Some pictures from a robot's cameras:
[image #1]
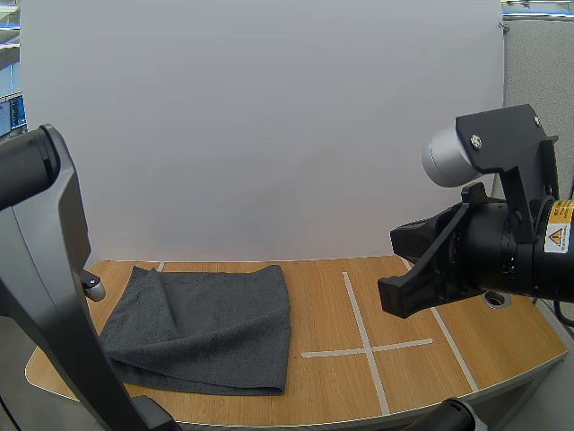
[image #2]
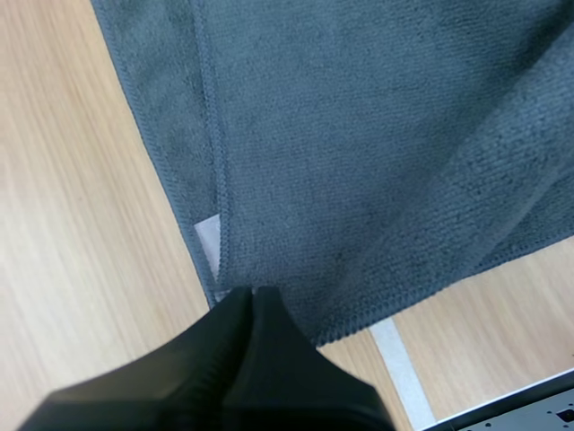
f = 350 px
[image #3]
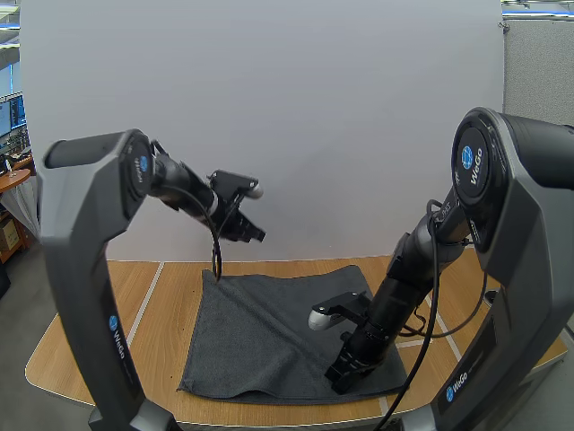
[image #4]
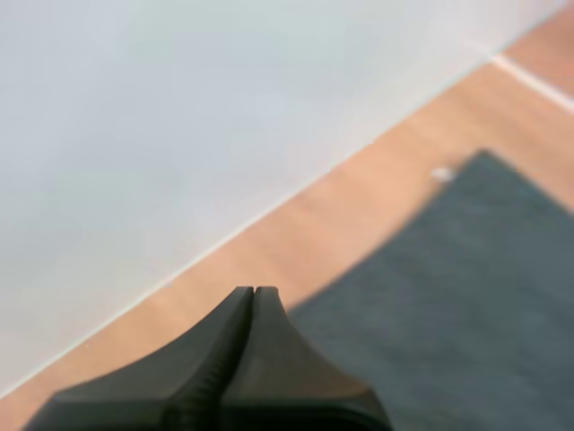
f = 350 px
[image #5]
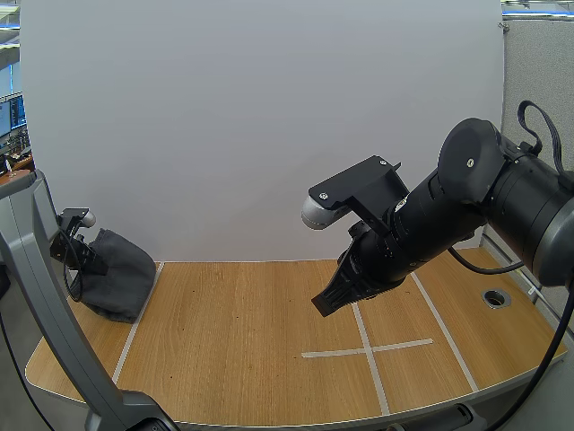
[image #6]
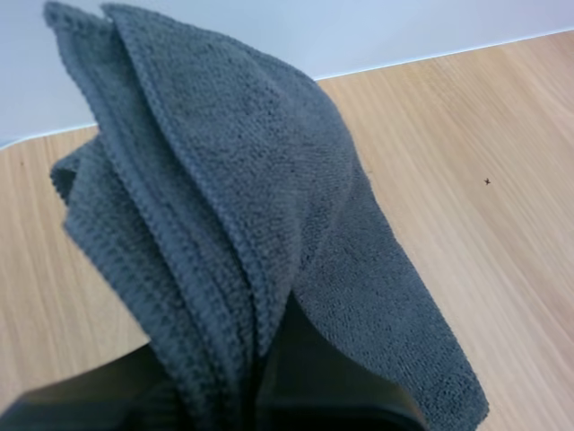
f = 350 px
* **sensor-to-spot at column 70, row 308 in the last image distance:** 176 millimeters
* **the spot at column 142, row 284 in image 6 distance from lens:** 75 millimeters
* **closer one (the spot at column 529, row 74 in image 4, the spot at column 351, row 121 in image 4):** the spot at column 351, row 121 in image 4
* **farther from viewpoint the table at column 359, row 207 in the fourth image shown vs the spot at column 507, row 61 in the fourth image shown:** the spot at column 507, row 61 in the fourth image shown
